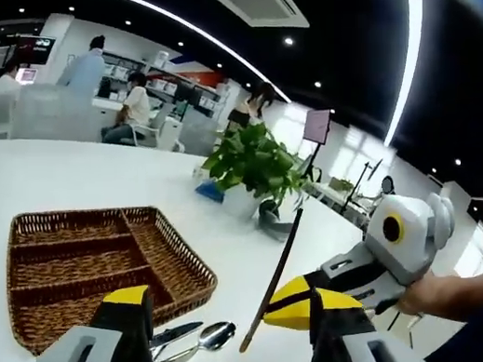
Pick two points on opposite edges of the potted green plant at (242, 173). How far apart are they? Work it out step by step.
True size ≈ 25.0 cm
Endpoints: (218, 187), (286, 150)
Size in pixels = √((286 - 218)² + (187 - 150)²) = 77 px
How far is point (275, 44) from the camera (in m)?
2.974
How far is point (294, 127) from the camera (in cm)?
515.6
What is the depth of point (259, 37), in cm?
294.2
